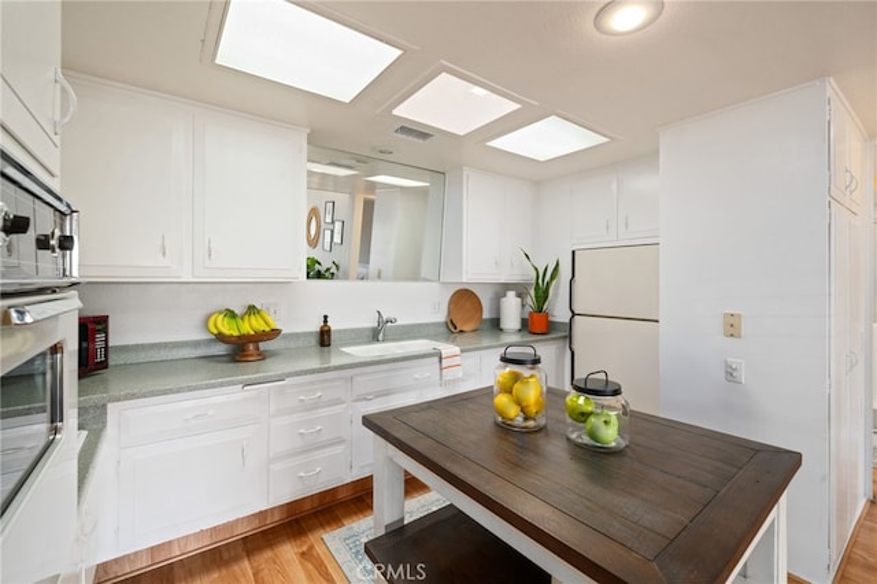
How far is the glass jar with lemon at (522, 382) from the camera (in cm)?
125.2
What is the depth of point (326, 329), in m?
2.716
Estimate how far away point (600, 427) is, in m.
1.078
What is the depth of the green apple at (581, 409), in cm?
113.3
